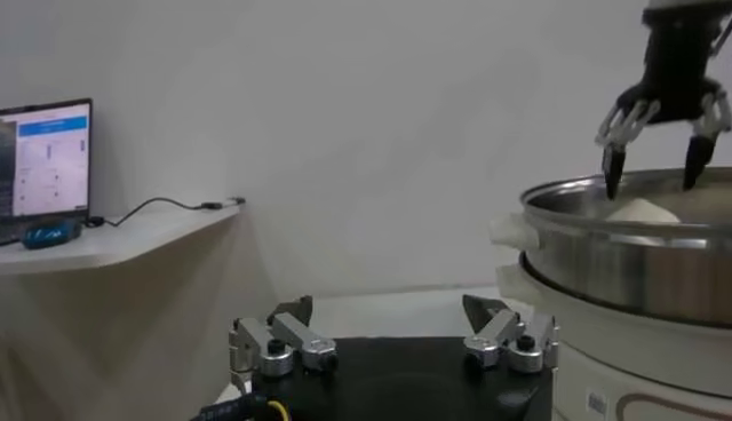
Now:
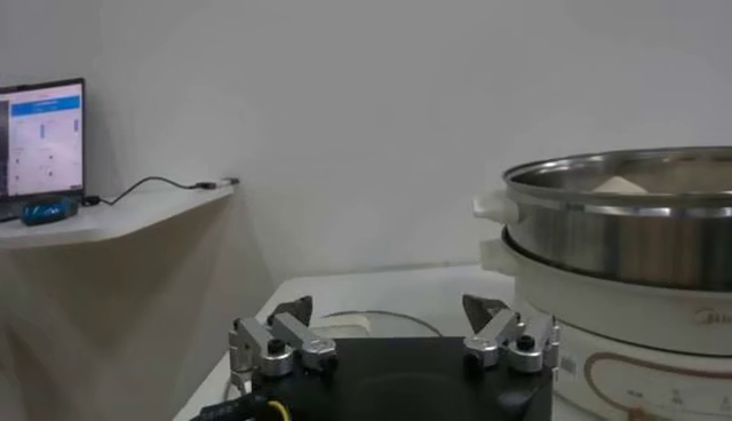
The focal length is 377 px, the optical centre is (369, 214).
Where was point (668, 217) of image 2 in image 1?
[703, 250]
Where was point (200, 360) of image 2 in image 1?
[203, 384]
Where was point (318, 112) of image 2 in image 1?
[325, 131]
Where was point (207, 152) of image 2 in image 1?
[213, 172]
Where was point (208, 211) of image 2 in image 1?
[214, 231]
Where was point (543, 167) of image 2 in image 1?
[563, 187]
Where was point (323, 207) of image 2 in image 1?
[329, 227]
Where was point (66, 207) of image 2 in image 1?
[69, 230]
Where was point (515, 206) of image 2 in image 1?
[534, 231]
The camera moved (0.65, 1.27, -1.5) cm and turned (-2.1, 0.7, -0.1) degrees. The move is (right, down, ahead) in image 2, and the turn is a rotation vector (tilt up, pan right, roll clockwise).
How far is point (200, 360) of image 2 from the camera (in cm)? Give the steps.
Same point in image 1: (203, 384)
Lens distortion: small
Corrected for the turn = (203, 384) rotated by (2.1, -0.7, 0.1) degrees = (200, 368)
Parallax in y = 368 - 360 = 8 px, too small to triangulate
Depth ~ 87.4 cm
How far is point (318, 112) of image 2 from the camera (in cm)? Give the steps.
Same point in image 1: (325, 131)
Lens distortion: small
Corrected for the turn = (325, 131) rotated by (2.1, -0.7, 0.1) degrees = (320, 116)
Parallax in y = 116 - 112 = 4 px, too small to triangulate
Depth ~ 72.3 cm
